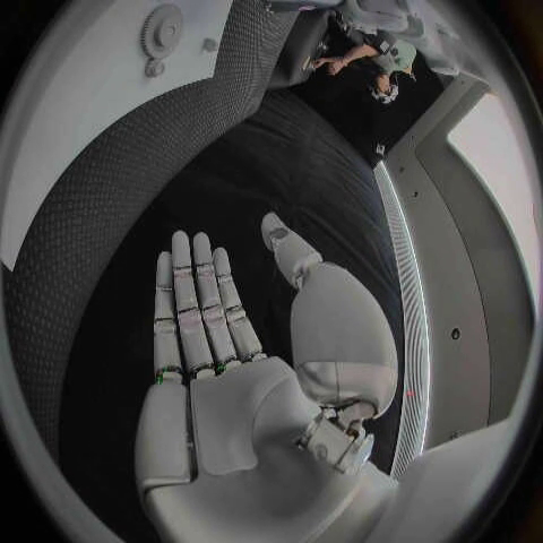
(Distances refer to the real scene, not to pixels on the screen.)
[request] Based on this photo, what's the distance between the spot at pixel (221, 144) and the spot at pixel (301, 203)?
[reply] 0.641 m
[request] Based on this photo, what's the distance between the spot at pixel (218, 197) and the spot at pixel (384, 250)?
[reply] 1.916 m
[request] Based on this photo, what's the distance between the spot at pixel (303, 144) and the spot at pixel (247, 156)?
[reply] 0.793 m
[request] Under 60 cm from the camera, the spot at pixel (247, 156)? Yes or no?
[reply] No
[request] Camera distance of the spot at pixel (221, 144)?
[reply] 0.845 m
